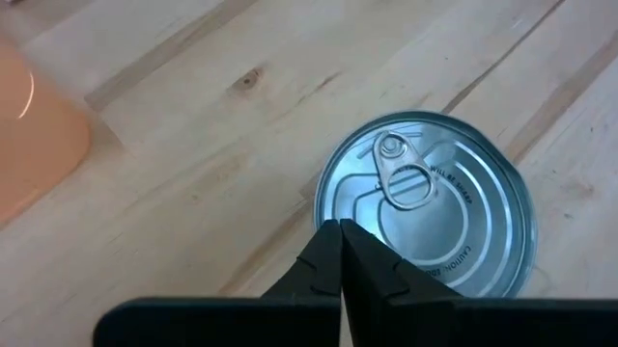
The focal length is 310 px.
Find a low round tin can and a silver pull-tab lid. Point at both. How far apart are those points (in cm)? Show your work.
Low round tin can: at (419, 178), depth: about 14.5 cm
Silver pull-tab lid: at (398, 157), depth: about 14.6 cm
Offset across the image: about 1.4 cm
Depth offset = 14.6 - 14.5 = 0.1 cm
Distance = sqrt(offset across the image^2 + depth offset^2) = sqrt(1.4^2 + 0.1^2) = 1.4 cm
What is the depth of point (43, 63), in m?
0.157
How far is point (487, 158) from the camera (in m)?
0.146
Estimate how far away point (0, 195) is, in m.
0.120
